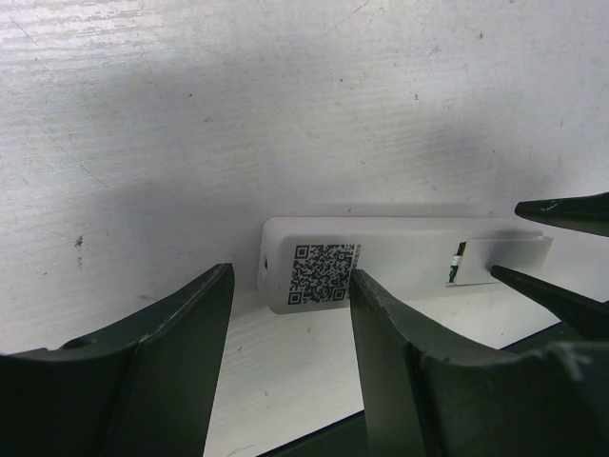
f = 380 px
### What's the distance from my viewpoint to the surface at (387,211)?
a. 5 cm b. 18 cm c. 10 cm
b. 18 cm

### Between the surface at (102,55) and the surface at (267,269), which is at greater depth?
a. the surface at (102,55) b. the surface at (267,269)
b. the surface at (267,269)

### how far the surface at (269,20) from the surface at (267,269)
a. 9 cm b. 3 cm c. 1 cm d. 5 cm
a. 9 cm

